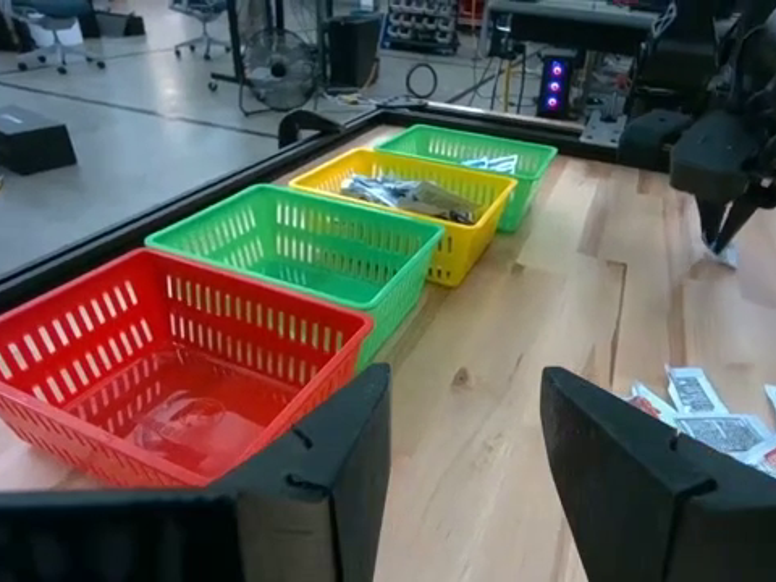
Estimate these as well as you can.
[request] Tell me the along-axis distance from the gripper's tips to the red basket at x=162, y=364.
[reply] about 18.5 cm
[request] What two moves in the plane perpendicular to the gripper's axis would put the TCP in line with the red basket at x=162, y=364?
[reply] left: 16.9 cm / down: 9.0 cm
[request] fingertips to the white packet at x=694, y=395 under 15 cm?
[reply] no
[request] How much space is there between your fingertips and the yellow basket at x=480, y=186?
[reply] about 39.4 cm
